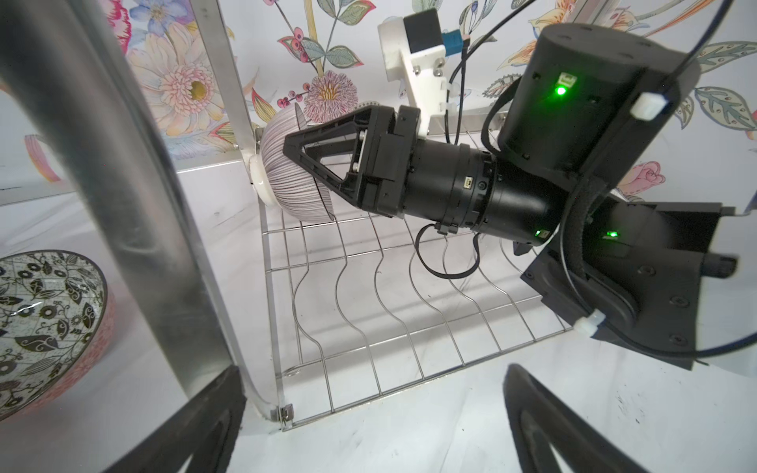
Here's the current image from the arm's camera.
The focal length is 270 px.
With the least rotation, the arm should get the brown-patterned bowl near (x=59, y=355) off the edge of the image. Should the camera yaw right or left?
=> right
Suppose the photo fades out column by column, beginning on the left. Is the brown-patterned bowl near (x=59, y=355) gone before the middle of the picture?
=> yes
